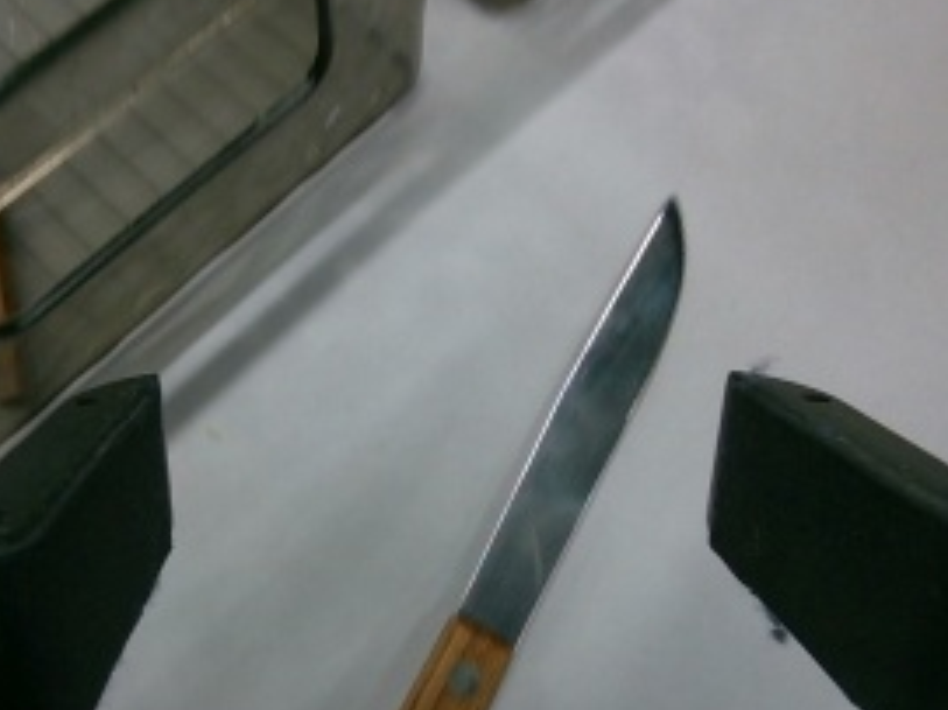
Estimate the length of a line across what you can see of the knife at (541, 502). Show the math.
Physical size ≈ 1.3 cm
Edges: (516, 489), (575, 520)
Size in pixels = √((575 - 516)² + (520 - 489)²) = 67 px
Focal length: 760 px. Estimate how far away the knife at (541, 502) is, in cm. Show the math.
Depth = focal length · physical size / size in pixels = 760 · 1.3 / 67 = 14.7 cm
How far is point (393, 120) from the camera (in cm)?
18.7
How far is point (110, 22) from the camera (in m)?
0.103
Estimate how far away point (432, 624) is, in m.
0.148
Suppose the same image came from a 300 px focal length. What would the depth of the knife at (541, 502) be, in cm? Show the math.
Depth = focal length · physical size / size in pixels = 300 · 1.3 / 67 = 5.8 cm
